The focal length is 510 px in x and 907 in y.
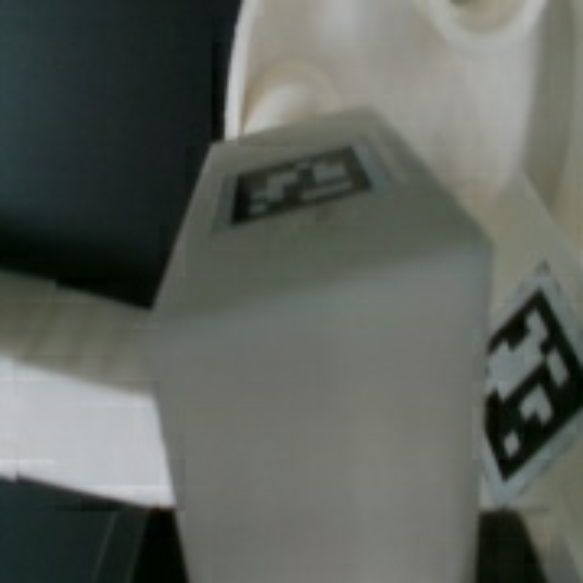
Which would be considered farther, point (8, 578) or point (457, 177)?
point (8, 578)

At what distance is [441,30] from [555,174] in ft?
0.141

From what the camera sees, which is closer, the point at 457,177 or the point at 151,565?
the point at 151,565

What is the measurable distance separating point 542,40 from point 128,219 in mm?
126

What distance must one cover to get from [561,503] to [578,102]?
0.073 metres

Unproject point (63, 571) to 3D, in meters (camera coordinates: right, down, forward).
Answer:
(-0.084, 0.058, 0.193)

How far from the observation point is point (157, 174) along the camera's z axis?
16.0 centimetres

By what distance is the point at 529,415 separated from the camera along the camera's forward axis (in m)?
0.106

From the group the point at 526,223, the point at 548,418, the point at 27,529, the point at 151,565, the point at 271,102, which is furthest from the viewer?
the point at 27,529

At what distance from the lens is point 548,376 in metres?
0.106

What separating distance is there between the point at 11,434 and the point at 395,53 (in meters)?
0.124

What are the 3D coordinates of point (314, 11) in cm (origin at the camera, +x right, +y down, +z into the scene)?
(0.6, -4.4, 14.4)

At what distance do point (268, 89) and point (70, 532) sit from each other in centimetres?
11.8

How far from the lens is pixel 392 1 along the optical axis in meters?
0.144

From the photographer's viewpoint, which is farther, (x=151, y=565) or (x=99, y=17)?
(x=99, y=17)

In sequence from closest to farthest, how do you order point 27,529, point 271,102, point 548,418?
point 548,418, point 271,102, point 27,529

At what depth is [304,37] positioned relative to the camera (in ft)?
0.477

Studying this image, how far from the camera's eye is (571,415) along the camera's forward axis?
10.0 cm

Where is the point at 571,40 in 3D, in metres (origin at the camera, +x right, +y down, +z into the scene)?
(0.075, -0.038, 0.138)

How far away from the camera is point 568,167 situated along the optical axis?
0.146 meters

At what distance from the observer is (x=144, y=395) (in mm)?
145

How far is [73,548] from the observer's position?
19.0cm

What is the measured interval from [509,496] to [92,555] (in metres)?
0.150
